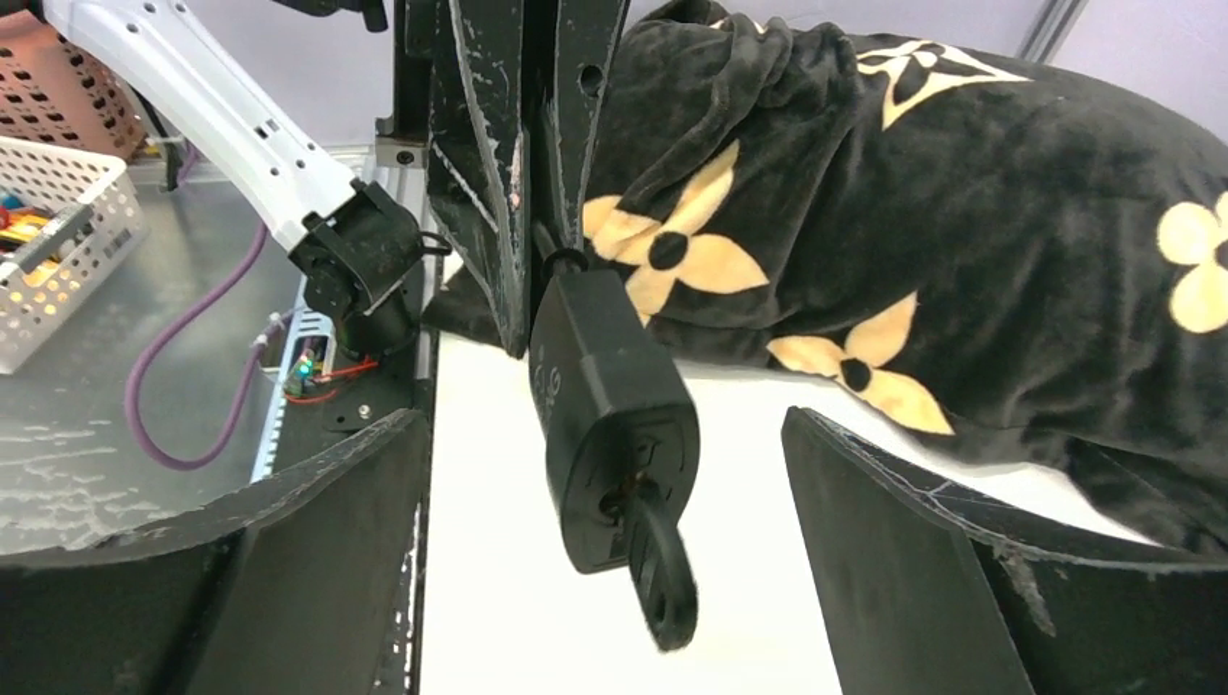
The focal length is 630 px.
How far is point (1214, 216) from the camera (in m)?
0.43
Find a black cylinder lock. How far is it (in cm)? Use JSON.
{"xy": [611, 398], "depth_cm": 11.6}
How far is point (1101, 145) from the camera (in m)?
0.44
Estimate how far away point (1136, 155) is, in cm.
43.7
